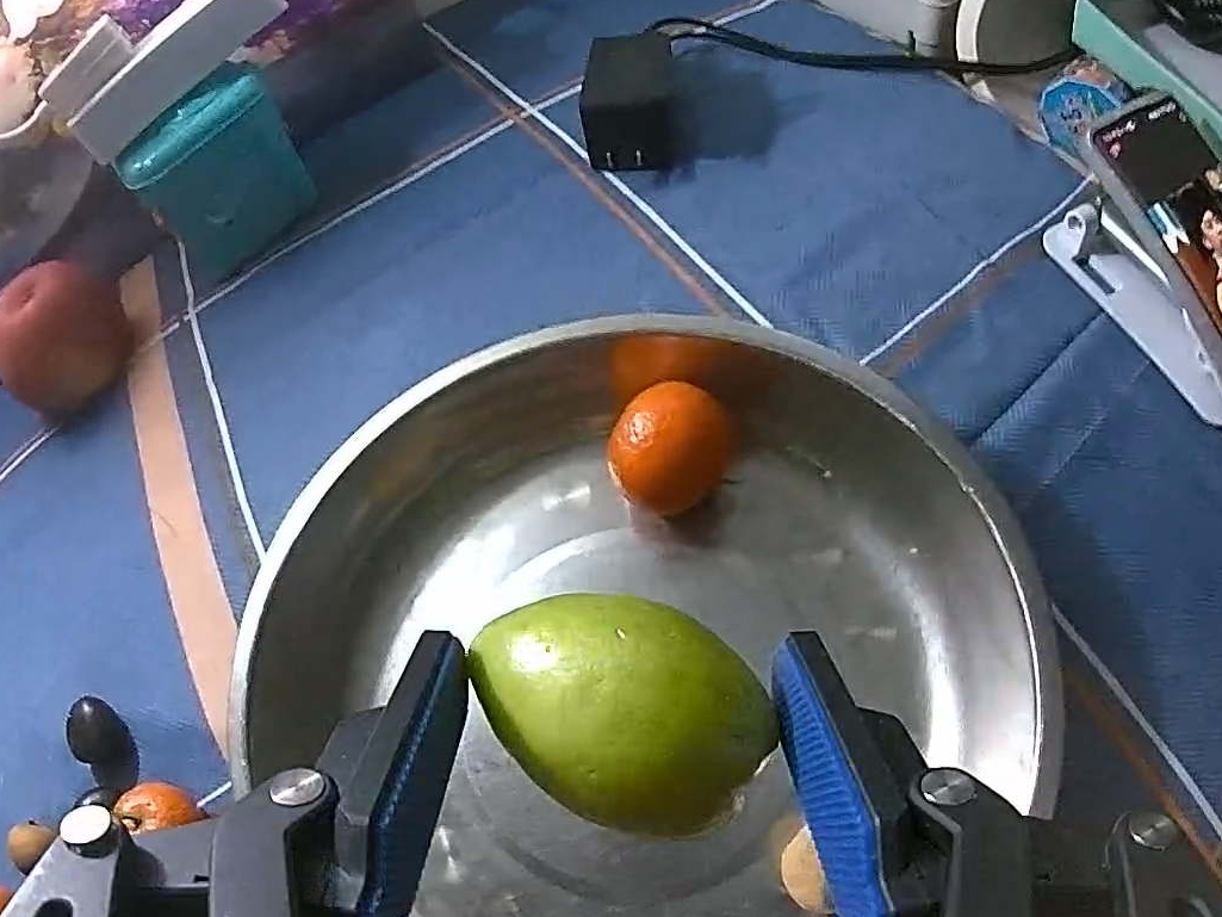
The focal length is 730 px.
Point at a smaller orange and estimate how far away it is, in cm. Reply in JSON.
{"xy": [672, 440], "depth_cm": 20.7}
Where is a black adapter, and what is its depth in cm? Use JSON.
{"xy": [626, 79], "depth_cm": 29.0}
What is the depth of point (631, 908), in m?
0.180
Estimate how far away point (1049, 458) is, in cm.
22.1
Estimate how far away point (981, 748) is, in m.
0.171
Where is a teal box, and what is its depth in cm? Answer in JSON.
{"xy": [222, 171], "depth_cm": 29.0}
